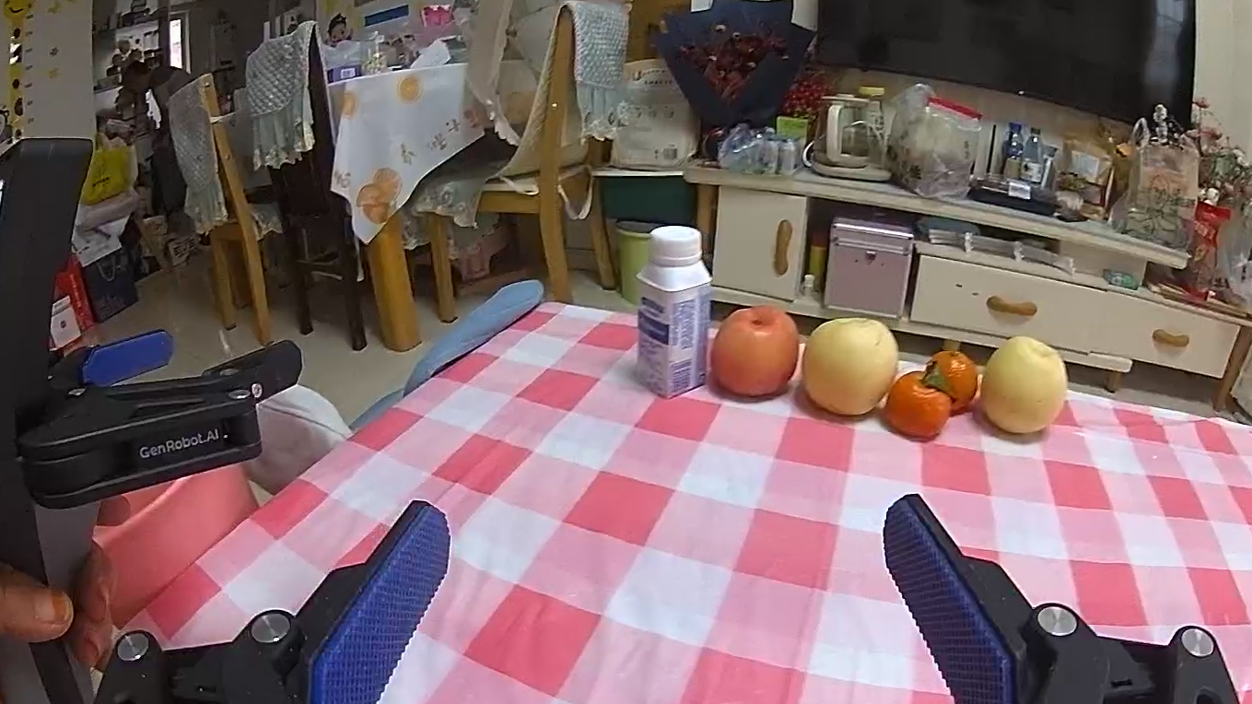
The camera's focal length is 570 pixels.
Query: Is the fruit at pixel (755,351) nearer to the camera than the checked table at pixel (760,570), or the other way round?
Result: the checked table
Query: Does the fruit at pixel (755,351) stretch wider than 20 cm? Write 1 for yes and 0 for no.
Result: 0
